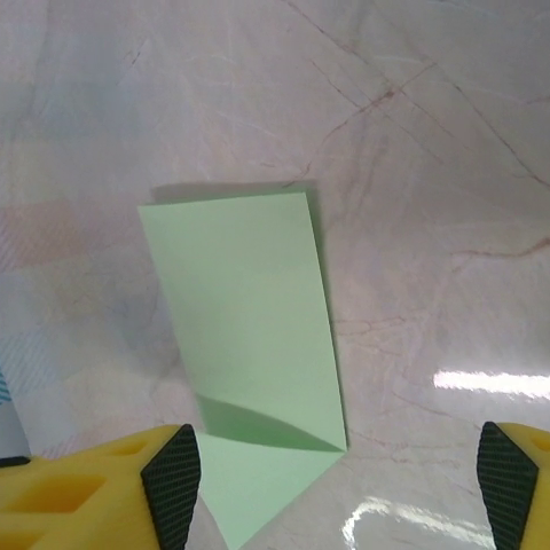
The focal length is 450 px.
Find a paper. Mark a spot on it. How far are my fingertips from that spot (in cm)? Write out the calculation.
Where the fingertips would meet: at (337, 446), depth ≈ 9.3 cm
Paper: at (235, 258), depth ≈ 17.9 cm
Forward = object depth - fingertip depth = 17.9 - 9.3 = 8.6 cm
Right of the fingertips ≈ -3.9 cm
Down from the fingertips ≈ -4.2 cm
Total distance = √(forward² + right² + down²) = √(8.6² + (-3.9)² + (-4.2)²) = 10.3 cm
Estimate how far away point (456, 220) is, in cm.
11.5
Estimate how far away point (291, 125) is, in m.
0.14
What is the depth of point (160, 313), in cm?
23.4
